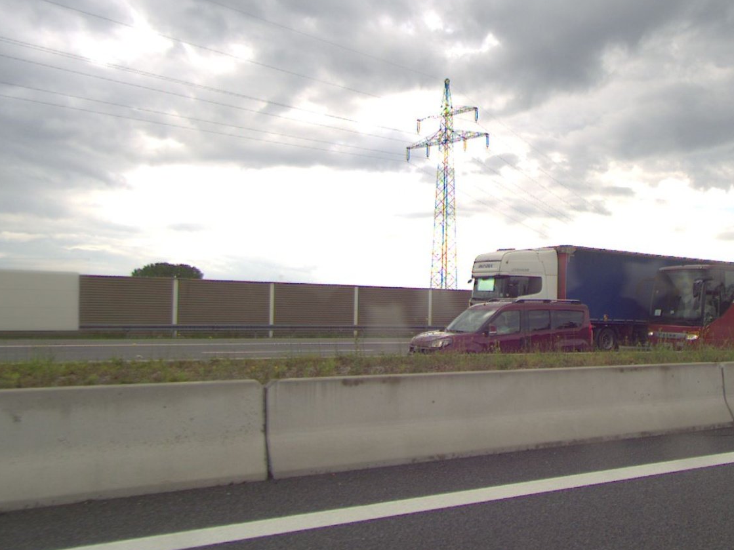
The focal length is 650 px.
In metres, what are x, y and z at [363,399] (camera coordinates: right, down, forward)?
(-0.02, 1.12, 6.07)

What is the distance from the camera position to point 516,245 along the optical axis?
23844mm

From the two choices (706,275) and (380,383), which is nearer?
(380,383)

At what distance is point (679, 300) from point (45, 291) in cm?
2899

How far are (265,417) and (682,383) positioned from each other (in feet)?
17.2

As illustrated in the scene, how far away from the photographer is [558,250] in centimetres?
2368

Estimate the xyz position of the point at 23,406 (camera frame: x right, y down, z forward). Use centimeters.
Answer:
(-246, 93, 507)

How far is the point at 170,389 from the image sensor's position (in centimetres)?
550

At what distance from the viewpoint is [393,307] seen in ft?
132

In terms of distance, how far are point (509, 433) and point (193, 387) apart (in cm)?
310

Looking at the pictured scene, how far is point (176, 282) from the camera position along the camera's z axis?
1397 inches

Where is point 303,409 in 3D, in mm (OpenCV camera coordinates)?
(-549, 1153, 5852)

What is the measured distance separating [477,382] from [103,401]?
3396 mm

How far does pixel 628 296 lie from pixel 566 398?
783 inches

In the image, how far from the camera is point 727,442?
6442mm

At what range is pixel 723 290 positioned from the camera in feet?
80.7

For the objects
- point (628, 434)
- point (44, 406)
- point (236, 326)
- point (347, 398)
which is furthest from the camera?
point (236, 326)

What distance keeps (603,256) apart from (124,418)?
22.3 m

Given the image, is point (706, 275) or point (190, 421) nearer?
point (190, 421)

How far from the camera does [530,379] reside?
6.83 metres

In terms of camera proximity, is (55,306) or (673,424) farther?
(55,306)

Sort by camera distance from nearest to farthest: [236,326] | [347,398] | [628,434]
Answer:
[347,398] < [628,434] < [236,326]

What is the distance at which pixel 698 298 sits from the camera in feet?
78.8
